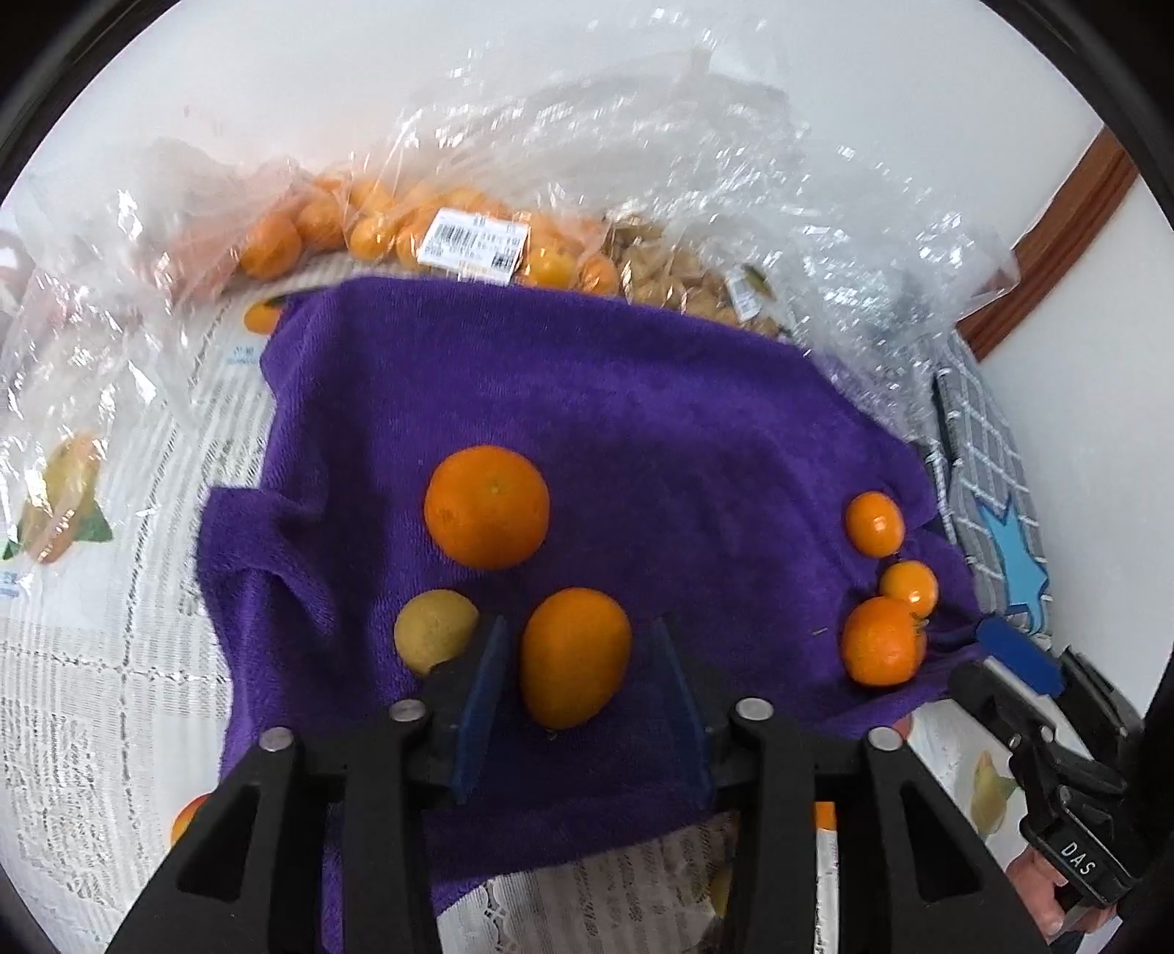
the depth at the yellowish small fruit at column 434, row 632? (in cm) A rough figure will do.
11 cm

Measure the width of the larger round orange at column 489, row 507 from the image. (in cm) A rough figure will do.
4 cm

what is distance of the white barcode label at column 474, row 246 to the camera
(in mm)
218 mm

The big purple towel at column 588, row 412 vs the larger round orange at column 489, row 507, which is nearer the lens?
The larger round orange

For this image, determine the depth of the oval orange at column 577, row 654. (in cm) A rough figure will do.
11 cm

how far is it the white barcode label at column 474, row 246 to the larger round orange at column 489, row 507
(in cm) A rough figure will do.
17 cm

